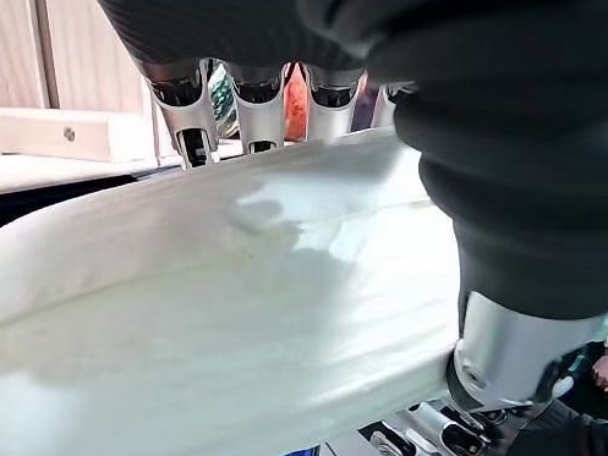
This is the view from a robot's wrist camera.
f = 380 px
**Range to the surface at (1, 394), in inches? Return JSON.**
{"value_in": 3.8}

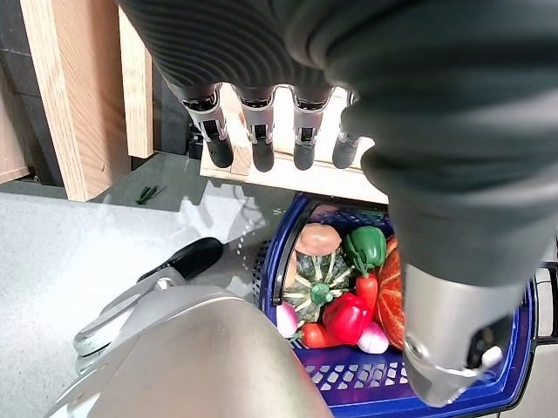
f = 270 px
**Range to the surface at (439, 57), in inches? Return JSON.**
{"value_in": 1.6}

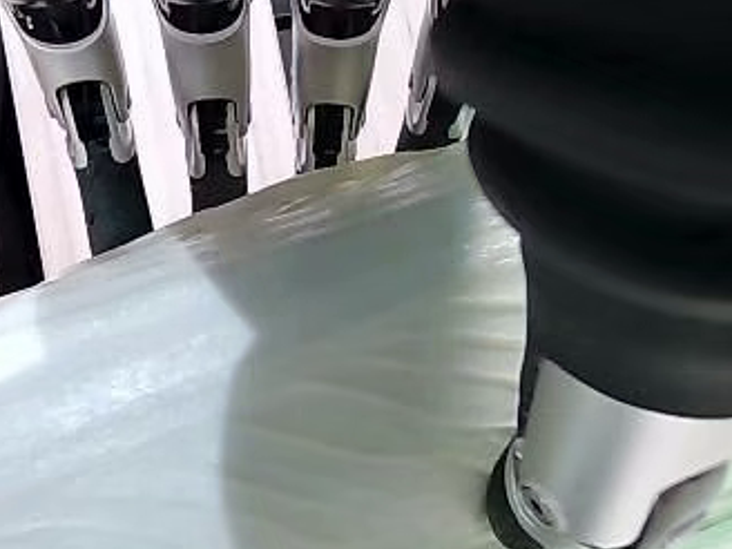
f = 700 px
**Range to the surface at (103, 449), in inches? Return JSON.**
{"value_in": 3.9}

